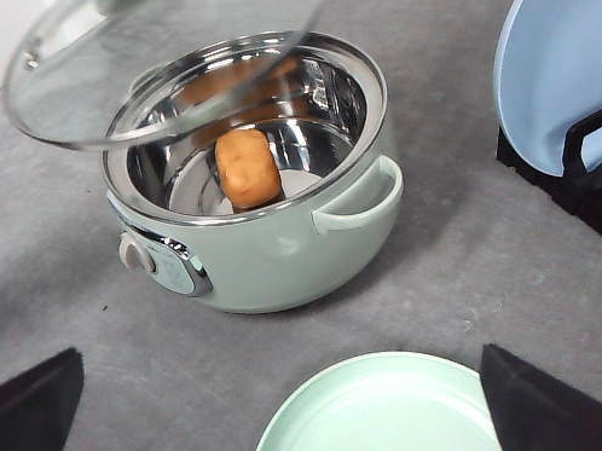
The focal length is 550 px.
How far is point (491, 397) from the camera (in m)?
0.10
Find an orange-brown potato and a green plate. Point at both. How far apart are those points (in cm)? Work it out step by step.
Orange-brown potato: pixel (249, 173), depth ≈ 45.8 cm
Green plate: pixel (386, 439), depth ≈ 38.2 cm
Difference in the image plane ≈ 21.8 cm
Depth difference = 45.8 − 38.2 = 7.6 cm
Straight-line distance = √(difference in the image plane² + depth difference²) = √(21.8² + 7.6²) = 23.1 cm
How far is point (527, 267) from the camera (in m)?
0.45
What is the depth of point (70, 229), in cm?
60.5
